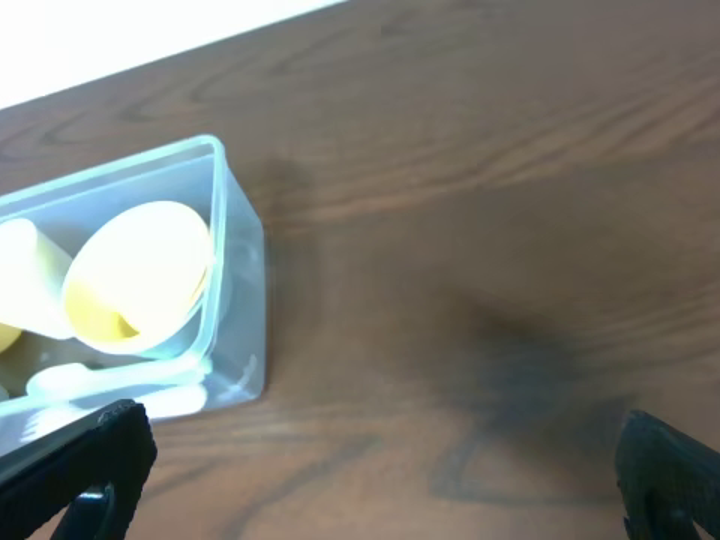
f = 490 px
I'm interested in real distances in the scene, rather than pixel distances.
- measured distance the point at (86, 389) to the point at (339, 401): 150 mm.
- viewer distance to the point at (426, 501): 282 mm.
- which nearer the point at (86, 389) vs the point at (561, 296): The point at (86, 389).
- larger camera distance the point at (48, 333) or the point at (221, 182): The point at (48, 333).
- closest between the point at (339, 401) and the point at (95, 500): The point at (95, 500).
- the point at (561, 296) to the point at (221, 182) straight line: 241 mm.
- distance the point at (426, 501) to the point at (95, 500): 234 mm.
